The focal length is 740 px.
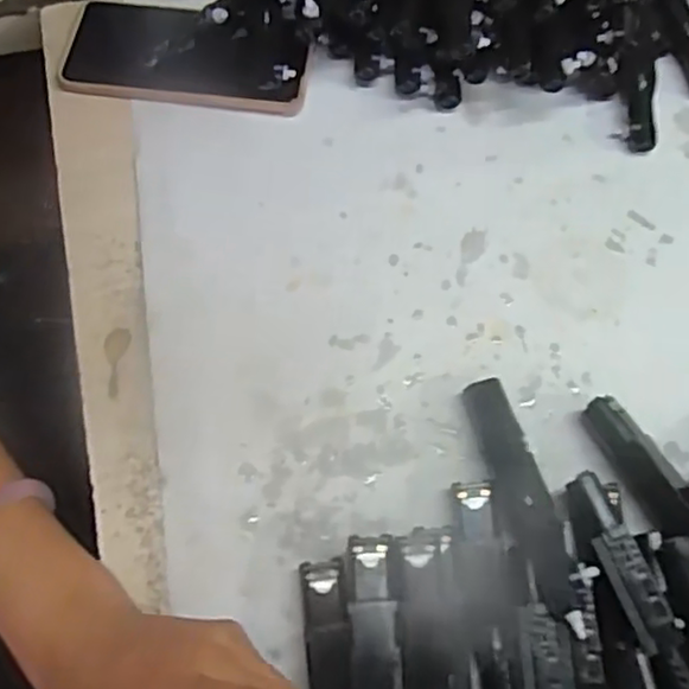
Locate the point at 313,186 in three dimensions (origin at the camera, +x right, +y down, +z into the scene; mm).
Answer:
(-20, -104, 473)

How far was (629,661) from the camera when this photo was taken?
366mm

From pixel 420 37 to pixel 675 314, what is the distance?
0.804 feet

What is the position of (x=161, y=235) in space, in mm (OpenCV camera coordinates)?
(-113, -70, 459)

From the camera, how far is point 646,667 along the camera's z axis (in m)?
0.36

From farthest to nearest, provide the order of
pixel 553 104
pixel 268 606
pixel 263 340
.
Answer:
1. pixel 553 104
2. pixel 263 340
3. pixel 268 606

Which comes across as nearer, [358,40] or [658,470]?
[658,470]

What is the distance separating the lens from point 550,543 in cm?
38.9

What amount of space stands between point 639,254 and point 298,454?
0.25 metres

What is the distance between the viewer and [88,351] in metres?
0.43

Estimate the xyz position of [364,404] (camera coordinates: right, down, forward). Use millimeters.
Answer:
(12, 31, 433)

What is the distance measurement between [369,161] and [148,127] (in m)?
0.15

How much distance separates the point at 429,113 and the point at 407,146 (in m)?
0.03

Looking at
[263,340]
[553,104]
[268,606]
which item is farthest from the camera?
[553,104]

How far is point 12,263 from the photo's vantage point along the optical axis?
2.970 ft

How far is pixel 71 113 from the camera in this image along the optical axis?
0.48 meters

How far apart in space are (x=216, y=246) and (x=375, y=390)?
133 millimetres

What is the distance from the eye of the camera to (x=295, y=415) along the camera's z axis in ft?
1.41

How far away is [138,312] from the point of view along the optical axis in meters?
0.45

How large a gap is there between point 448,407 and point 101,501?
193mm

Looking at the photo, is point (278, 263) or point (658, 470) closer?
point (658, 470)

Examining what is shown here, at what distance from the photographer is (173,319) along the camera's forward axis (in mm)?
444

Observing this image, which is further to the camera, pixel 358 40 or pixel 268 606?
pixel 358 40
